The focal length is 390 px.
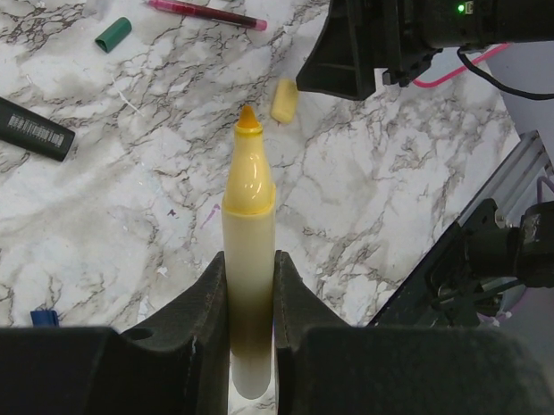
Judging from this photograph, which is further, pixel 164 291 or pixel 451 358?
pixel 164 291

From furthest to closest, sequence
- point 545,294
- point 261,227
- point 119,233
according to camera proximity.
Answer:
point 545,294 → point 119,233 → point 261,227

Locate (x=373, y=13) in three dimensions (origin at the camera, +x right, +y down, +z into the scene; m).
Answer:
(0.066, -0.133, 0.265)

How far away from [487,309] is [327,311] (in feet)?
1.73

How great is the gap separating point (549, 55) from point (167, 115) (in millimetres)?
613

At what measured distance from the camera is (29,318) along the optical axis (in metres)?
0.25

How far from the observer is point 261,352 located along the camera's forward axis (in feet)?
0.40

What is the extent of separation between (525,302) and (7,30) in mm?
705

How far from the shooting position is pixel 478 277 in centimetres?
50.5

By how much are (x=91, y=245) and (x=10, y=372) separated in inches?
10.58

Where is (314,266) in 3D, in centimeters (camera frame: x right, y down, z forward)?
(3.7, 5.8, 38.4)

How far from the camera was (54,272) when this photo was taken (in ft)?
0.85

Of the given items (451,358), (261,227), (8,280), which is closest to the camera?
(451,358)

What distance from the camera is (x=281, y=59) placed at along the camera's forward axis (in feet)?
1.30

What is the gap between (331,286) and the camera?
392 millimetres

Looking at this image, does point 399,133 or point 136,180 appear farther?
point 399,133

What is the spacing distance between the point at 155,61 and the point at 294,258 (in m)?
0.21

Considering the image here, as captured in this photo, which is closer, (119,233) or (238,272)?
(238,272)

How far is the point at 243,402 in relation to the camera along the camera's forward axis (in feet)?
1.06

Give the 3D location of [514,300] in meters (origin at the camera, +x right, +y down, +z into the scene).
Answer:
(0.351, 0.138, 0.571)

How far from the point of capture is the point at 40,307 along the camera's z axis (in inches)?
9.96

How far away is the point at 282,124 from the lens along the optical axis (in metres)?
0.39

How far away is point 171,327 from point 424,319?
448mm
